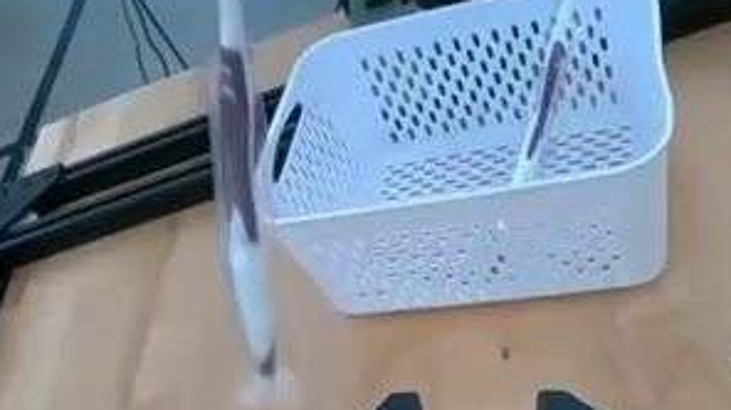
straight-line distance the surface at (356,230) to the surface at (416,337) = 7.2 cm
the surface at (203,85) depth estimate = 65.7 cm
depth at the surface at (532,201) = 32.6 cm
